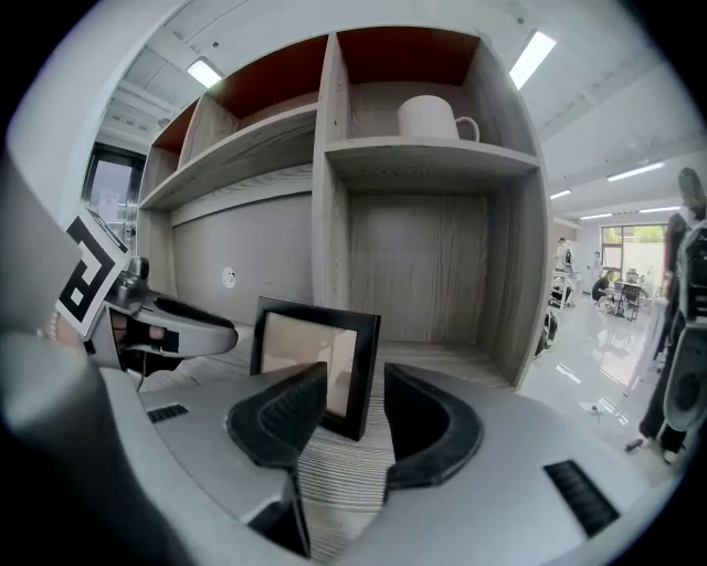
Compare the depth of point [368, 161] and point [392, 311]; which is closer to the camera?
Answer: Point [368, 161]
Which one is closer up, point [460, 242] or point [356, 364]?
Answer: Point [356, 364]
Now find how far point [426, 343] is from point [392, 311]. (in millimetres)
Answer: 89 mm
